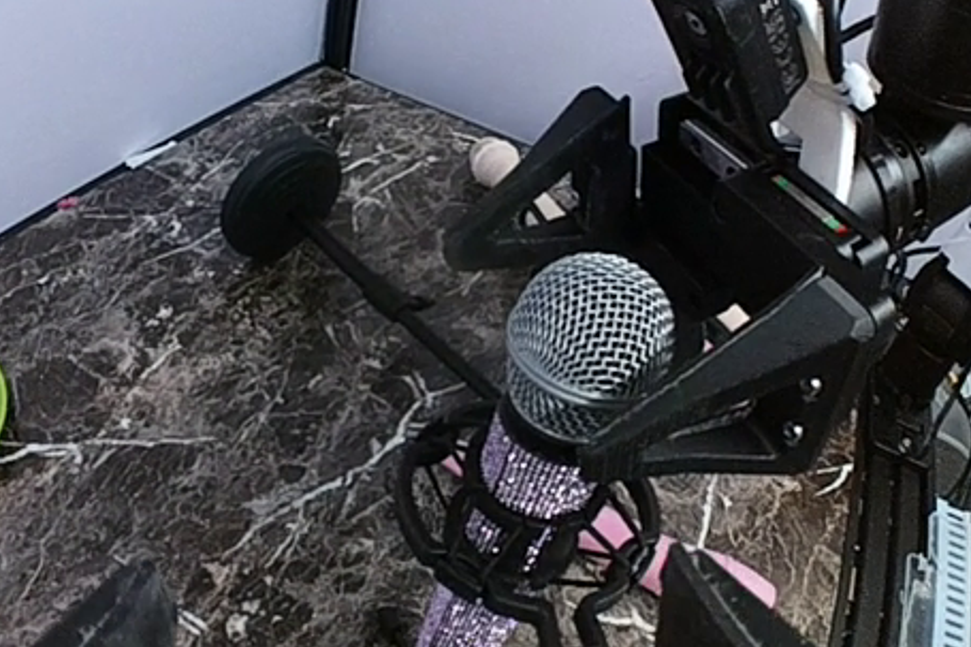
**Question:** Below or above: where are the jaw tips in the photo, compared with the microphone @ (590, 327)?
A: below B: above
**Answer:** A

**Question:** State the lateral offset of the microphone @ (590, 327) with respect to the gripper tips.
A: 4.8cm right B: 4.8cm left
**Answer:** A

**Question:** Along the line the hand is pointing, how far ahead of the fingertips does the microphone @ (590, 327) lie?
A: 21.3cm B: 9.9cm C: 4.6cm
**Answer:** B

